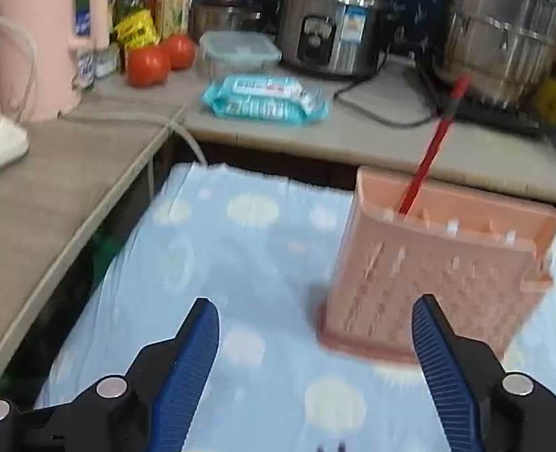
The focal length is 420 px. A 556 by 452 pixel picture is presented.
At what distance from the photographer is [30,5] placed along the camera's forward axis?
432 mm

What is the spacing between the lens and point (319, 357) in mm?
347

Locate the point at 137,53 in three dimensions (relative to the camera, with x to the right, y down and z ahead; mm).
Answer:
(-267, -314, 708)

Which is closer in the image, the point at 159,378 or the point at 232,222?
the point at 159,378

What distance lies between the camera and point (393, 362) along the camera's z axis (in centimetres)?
34.9

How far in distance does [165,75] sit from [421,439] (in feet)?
2.34

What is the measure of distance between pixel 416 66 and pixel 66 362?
107.5 cm

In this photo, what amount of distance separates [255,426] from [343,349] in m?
0.11

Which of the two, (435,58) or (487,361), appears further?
(435,58)

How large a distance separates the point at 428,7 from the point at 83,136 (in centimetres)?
94.9

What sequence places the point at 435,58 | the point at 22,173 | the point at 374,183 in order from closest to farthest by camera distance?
the point at 374,183, the point at 22,173, the point at 435,58

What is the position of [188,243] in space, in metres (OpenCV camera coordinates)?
(-0.094, 0.019, 0.434)

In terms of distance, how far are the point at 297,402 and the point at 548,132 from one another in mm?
788

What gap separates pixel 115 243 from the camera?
0.47 metres

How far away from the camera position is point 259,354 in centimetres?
34.1

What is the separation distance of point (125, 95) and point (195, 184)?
305 millimetres

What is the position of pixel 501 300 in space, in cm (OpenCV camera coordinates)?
(17.9, 6.4, 30.3)

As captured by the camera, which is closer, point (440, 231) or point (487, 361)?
point (487, 361)

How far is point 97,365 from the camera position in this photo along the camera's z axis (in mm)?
308

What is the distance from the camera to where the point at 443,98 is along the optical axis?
2.519 feet

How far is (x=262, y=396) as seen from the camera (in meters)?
0.31

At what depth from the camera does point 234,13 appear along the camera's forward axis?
0.94 m

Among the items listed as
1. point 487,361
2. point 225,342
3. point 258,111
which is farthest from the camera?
point 258,111
